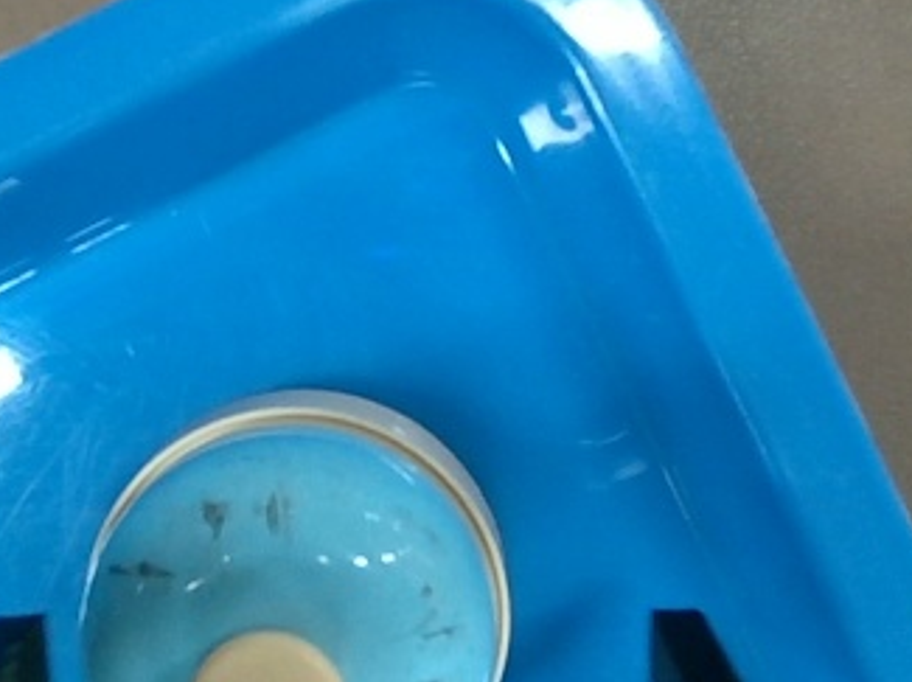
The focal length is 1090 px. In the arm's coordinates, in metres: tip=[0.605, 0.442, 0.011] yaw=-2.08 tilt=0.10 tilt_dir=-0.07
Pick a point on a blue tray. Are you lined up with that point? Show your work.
Blue tray: at (694, 211)
Spot straight below the gripper: (347, 638)
Error right in the picture ≈ 0.048 m
Error up in the picture ≈ 0.064 m
Picture right, in the arm's axes = (cos(yaw), sin(yaw)) = (cos(-2.08), sin(-2.08)) = (-0.487, -0.873)
Picture up, in the arm's axes = (-sin(yaw), cos(yaw)) = (0.873, -0.487)
Move = error right × picture right + error up × picture up = 0.048 × (-0.487, -0.873) + 0.064 × (0.873, -0.487) = (0.032, -0.073) m
Target = tip + move = (0.605, 0.442) + (0.032, -0.073) = (0.637, 0.369) m
Distance to move = √(0.032² + (-0.073)²) = 0.080 m
Lined up (within 0.02 m)? 0.080 ≥ 0.02, so no
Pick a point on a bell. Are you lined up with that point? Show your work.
Bell: at (293, 618)
Spot straight below the gripper: (347, 638)
Error right in the picture ≈ -0.004 m
Error up in the picture ≈ 0.014 m
Picture right, in the arm's axes = (cos(yaw), sin(yaw)) = (cos(-2.08), sin(-2.08)) = (-0.487, -0.873)
Picture up, in the arm's axes = (-sin(yaw), cos(yaw)) = (0.873, -0.487)
Move = error right × picture right + error up × picture up = -0.004 × (-0.487, -0.873) + 0.014 × (0.873, -0.487) = (0.014, -0.003) m
Target = tip + move = (0.605, 0.442) + (0.014, -0.003) = (0.619, 0.439) m
Distance to move = √(0.014² + (-0.003)²) = 0.014 m
Lined up (within 0.02 m)? 0.014 < 0.02, so yes
